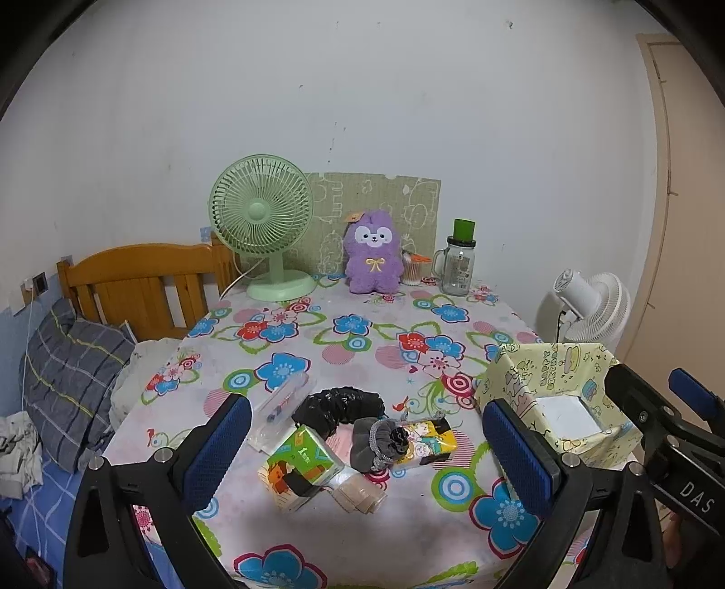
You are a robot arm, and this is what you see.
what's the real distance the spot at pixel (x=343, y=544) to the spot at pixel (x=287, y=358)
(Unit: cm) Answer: ~30 centimeters.
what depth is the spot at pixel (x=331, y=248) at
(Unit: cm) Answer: ~75 centimeters.
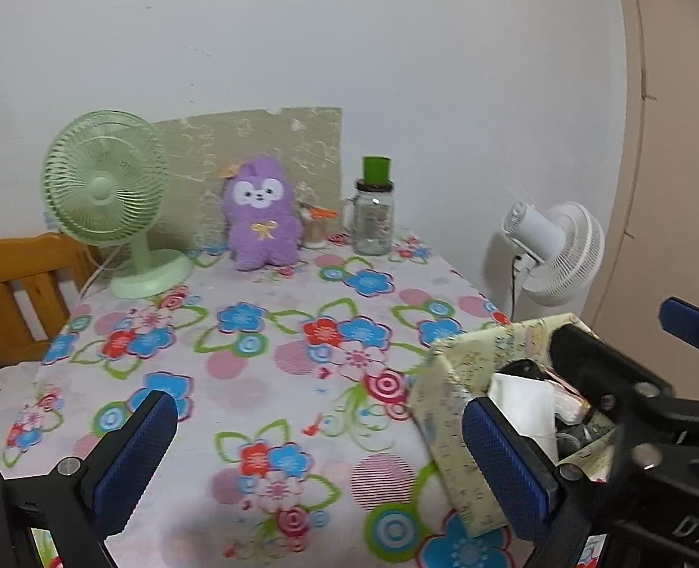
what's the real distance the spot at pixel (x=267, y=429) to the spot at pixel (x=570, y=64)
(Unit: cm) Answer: ~118 centimeters.
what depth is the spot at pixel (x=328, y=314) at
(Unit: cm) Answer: ~49 centimeters.
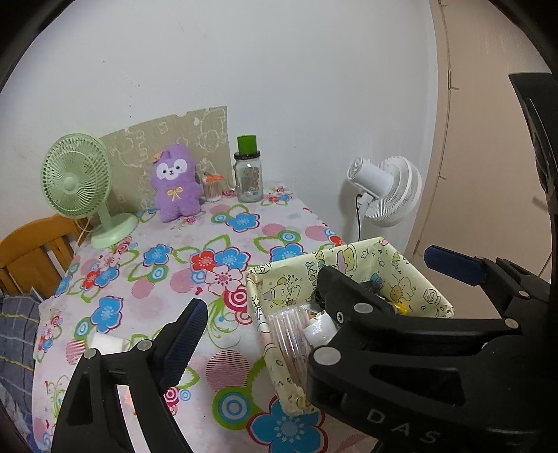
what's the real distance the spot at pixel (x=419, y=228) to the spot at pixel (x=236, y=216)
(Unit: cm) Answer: ~112 centimeters.
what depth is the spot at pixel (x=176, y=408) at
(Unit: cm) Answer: ~18 centimeters.
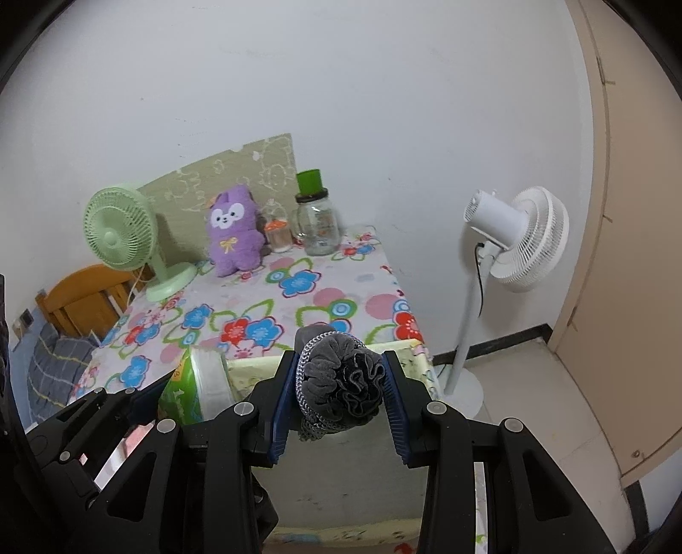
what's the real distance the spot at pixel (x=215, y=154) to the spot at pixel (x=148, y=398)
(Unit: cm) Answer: ~64 centimeters.
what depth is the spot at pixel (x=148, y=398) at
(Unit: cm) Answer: ~11 centimeters.
